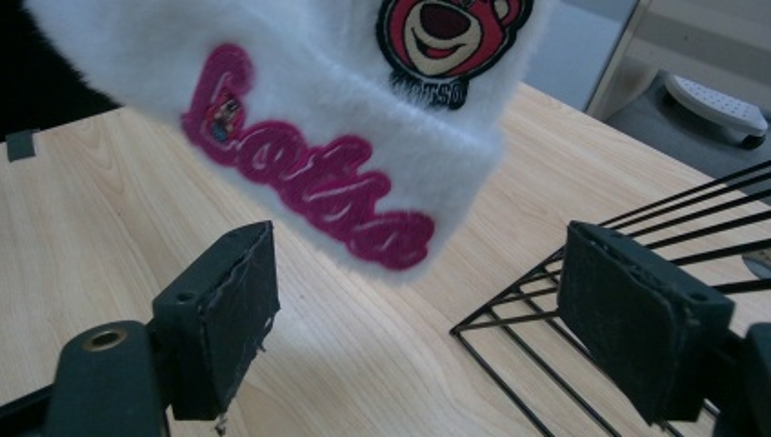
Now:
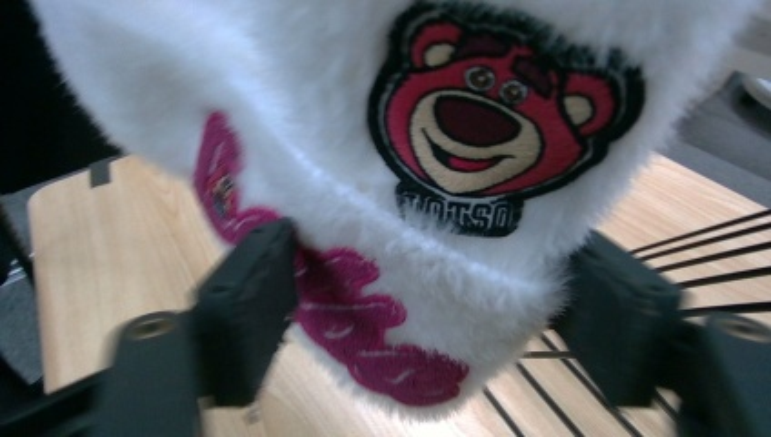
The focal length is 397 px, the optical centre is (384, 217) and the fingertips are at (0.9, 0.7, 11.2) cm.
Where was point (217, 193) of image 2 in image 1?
[220, 118]
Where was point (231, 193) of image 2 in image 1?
[236, 115]
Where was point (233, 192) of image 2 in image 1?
[238, 112]
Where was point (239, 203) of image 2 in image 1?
[243, 122]
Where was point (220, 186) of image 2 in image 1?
[225, 110]
